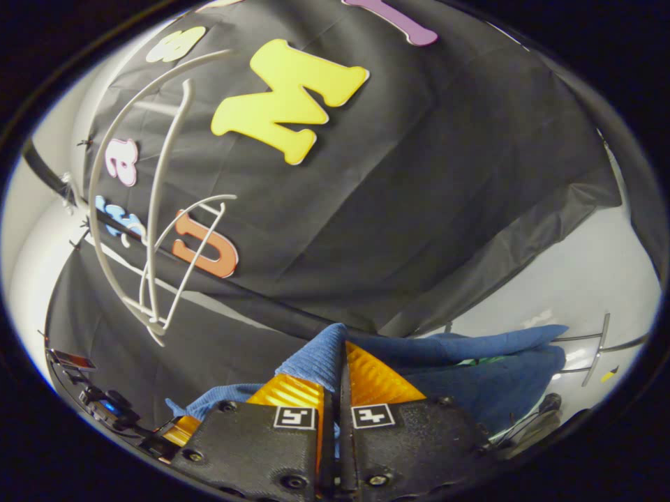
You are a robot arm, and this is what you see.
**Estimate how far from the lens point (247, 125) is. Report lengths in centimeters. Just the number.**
44.4

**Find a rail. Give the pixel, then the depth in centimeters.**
(218, 279), 87.1 cm

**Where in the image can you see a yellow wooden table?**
Yellow wooden table not found.

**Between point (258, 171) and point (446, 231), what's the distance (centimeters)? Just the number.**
63.6

